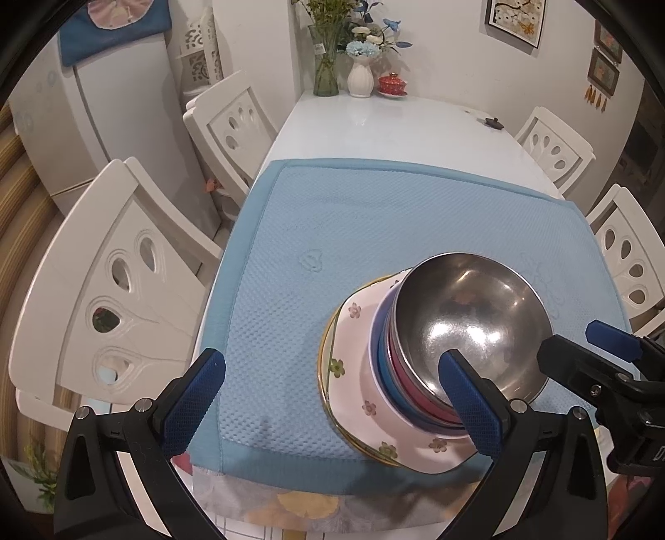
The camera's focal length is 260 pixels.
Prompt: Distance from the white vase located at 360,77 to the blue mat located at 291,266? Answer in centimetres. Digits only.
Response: 70.5

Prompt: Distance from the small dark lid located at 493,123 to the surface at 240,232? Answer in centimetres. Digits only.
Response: 91.9

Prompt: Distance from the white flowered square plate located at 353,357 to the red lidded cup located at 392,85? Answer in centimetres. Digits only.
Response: 84.6

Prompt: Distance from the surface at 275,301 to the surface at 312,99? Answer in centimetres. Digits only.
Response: 73.8

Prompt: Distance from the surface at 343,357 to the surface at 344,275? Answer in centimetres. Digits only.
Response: 12.3

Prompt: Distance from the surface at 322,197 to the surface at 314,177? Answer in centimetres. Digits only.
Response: 5.5

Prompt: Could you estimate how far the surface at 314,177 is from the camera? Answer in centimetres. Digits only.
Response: 40.1

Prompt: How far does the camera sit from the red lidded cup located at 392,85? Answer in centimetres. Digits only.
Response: 64.4

